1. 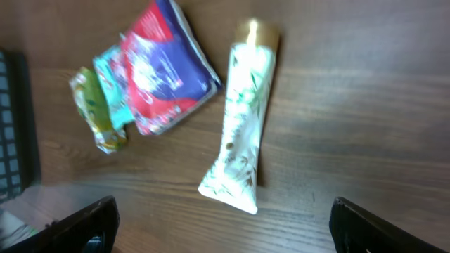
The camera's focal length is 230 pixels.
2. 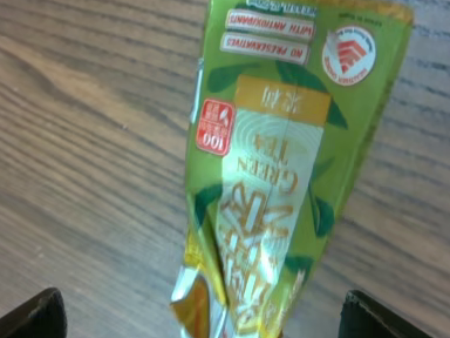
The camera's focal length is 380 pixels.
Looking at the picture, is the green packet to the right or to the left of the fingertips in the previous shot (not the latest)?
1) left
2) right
1
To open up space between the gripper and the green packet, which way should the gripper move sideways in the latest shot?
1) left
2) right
1
